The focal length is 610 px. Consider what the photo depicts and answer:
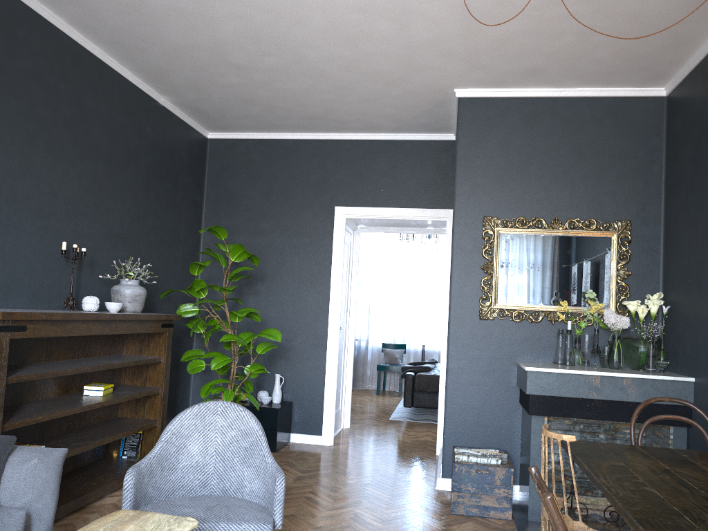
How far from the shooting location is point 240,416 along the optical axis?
9.16 feet

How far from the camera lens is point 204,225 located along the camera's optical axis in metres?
6.17

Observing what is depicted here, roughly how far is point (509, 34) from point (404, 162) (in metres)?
2.23

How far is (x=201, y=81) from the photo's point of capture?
190 inches

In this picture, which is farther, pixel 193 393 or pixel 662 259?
pixel 193 393

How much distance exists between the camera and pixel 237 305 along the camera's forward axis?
605 centimetres

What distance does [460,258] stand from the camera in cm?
461

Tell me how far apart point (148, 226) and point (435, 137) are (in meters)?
2.75

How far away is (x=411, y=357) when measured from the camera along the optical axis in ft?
33.7

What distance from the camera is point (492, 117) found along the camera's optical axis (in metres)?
4.65

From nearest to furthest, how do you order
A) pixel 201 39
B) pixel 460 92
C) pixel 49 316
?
pixel 49 316 < pixel 201 39 < pixel 460 92

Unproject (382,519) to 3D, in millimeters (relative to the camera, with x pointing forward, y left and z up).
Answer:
(3760, -172, -1498)

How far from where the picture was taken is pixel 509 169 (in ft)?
15.1

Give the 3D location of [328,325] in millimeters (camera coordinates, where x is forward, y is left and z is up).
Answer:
(5893, 249, -487)

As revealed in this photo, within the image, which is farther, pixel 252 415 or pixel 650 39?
pixel 650 39

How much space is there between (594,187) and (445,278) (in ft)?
5.50

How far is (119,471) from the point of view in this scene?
13.8ft

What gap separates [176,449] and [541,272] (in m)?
2.91

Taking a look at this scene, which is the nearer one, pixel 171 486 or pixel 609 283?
pixel 171 486

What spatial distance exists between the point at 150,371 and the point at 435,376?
386 centimetres

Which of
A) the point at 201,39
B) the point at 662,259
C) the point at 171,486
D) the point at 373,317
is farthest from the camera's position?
the point at 373,317

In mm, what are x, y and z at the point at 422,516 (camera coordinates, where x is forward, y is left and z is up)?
(3854, -428, -1518)

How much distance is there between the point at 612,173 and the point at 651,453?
8.12 ft
